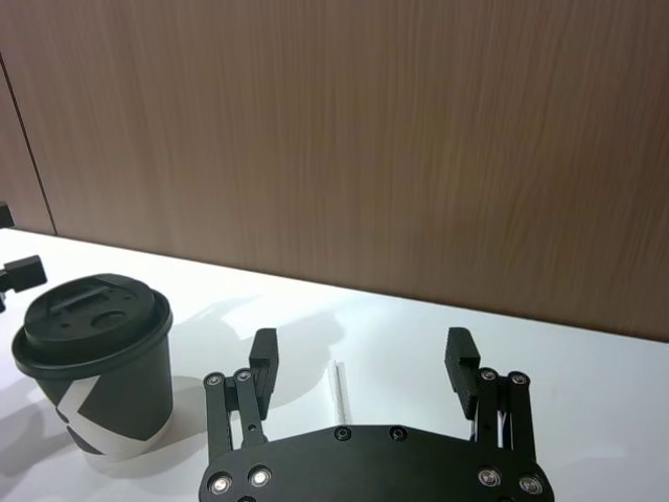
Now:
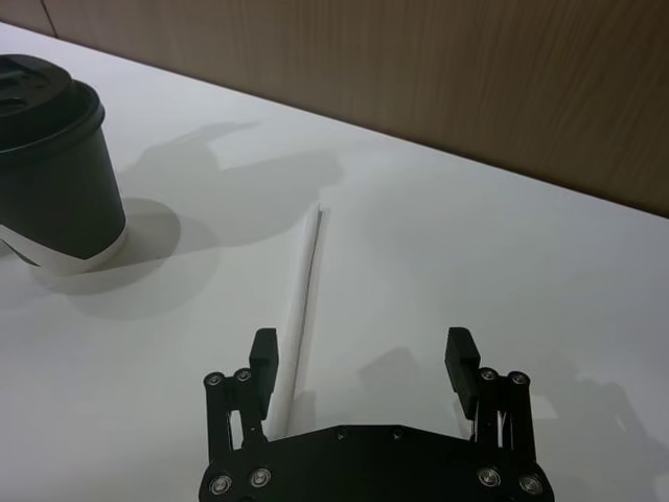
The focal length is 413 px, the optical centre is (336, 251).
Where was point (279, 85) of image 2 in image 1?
[272, 260]
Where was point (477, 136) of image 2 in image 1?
[443, 286]
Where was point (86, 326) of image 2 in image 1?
out of view
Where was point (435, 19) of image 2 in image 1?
[398, 208]
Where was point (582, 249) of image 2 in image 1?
[549, 366]
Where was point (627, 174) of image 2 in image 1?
[562, 302]
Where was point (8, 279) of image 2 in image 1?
[66, 474]
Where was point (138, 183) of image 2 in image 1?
hidden
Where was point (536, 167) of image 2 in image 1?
[494, 305]
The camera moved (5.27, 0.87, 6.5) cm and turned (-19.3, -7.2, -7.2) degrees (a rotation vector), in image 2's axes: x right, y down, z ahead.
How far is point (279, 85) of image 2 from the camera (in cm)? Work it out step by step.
Same point in image 1: (272, 260)
Lens distortion: small
Corrected for the turn = (272, 260) rotated by (19.3, 7.2, 7.2) degrees = (331, 112)
Shift in x = 331 - 279 = 52 px
Pixels from centre = 331 - 336 = -5 px
Depth = (focal length · move right - pixels from centre · move ahead) / shift = (413 · 5.27 - (-5) · 6.5) / 52 = (2176.51 - (-32.5)) / 52 = 2209.01 / 52 = 42.5 cm
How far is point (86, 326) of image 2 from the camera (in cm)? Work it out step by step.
Same point in image 1: out of view, so can't triangulate
Estimated depth ≈ 23.2 cm
